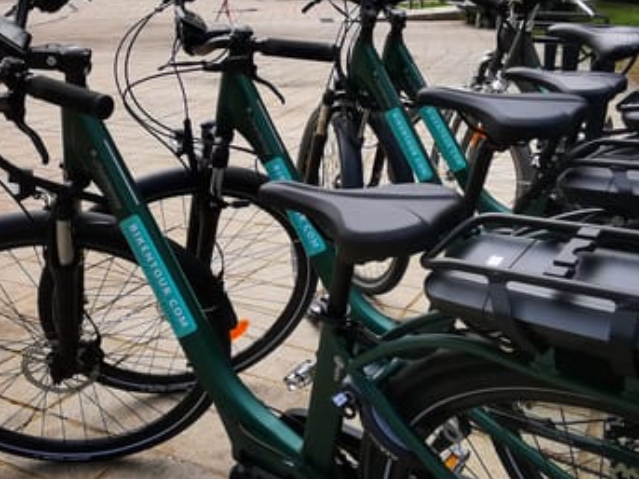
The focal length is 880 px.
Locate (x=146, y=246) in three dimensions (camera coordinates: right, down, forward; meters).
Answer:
(-0.44, 0.02, 2.19)

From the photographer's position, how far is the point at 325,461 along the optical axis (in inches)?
73.1

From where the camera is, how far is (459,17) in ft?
64.4

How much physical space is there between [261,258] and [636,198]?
6.61 feet

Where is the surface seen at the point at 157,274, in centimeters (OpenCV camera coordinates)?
(-40, 8, 217)

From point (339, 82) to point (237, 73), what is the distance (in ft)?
2.51

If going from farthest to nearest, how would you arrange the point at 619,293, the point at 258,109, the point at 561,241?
the point at 258,109
the point at 561,241
the point at 619,293

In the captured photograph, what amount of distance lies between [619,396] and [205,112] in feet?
21.9

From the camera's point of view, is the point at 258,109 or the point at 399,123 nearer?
the point at 258,109

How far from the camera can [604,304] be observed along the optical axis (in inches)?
50.3

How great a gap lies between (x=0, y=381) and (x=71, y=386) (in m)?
0.47

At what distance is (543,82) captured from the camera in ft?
9.85

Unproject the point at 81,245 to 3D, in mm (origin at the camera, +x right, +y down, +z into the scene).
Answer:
(-660, 13, 2400)

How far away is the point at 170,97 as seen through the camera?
27.0 ft

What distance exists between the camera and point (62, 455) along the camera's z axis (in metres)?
2.66

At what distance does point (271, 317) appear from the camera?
3612 millimetres

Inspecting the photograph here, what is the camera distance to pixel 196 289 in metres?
2.30

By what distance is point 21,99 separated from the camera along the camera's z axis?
2.16m

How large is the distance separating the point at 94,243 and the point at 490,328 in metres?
1.37

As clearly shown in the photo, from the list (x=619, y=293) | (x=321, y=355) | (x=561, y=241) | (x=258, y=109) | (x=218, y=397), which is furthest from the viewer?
(x=258, y=109)

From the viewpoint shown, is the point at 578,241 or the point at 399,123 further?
the point at 399,123

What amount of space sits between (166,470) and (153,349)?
0.46m

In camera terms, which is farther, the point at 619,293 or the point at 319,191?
the point at 319,191
